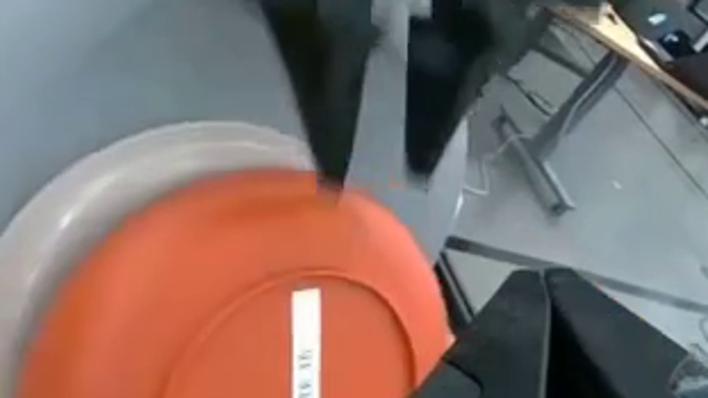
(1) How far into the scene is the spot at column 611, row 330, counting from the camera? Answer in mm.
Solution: 79 millimeters
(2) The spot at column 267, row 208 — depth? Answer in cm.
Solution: 29.9 centimeters
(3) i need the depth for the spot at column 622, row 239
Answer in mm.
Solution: 3318 millimeters
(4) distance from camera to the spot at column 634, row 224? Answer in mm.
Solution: 3543 millimeters
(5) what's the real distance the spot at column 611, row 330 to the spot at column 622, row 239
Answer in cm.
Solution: 347.1 centimeters
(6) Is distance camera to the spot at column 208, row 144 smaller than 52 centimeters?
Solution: yes
